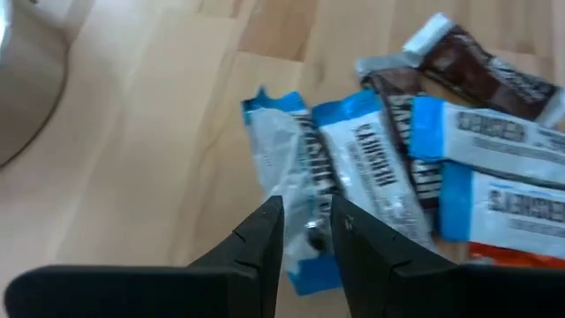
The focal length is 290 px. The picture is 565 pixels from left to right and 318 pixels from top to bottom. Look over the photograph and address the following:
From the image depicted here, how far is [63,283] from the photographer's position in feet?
0.113

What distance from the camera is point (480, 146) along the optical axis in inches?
4.80

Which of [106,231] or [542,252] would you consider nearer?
[542,252]

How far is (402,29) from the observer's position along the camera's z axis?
161mm

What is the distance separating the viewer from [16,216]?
0.453 feet

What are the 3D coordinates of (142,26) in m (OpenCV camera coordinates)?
(-0.084, -0.080, 0.168)

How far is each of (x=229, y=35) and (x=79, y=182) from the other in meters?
0.112

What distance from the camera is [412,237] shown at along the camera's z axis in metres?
0.114

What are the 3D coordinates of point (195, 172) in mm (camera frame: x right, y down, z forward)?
(-44, 6, 141)

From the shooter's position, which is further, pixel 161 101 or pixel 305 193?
pixel 161 101

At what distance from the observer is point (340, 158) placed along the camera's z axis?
12.6 cm

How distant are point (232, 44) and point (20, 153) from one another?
12.5cm

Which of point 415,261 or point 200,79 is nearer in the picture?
point 415,261

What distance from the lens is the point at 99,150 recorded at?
14.7 cm

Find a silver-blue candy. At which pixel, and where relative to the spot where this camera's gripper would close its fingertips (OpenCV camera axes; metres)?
(288, 168), offset (-0.008, -0.016, 0.015)

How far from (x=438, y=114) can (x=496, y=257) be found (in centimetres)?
6.4

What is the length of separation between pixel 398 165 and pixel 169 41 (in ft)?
0.465

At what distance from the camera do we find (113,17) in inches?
6.71
